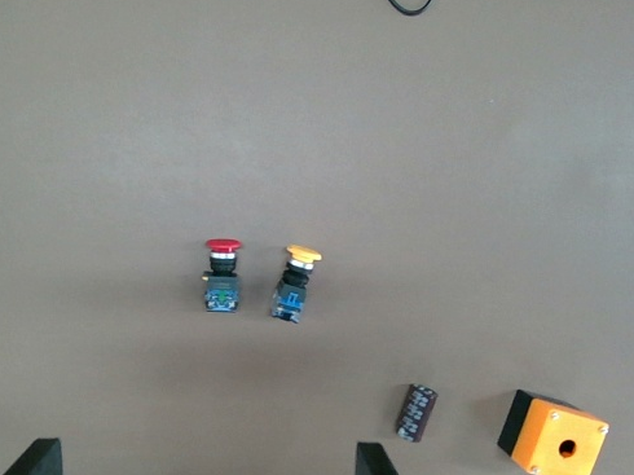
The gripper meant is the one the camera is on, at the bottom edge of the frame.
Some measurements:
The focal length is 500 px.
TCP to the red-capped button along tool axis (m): 0.383
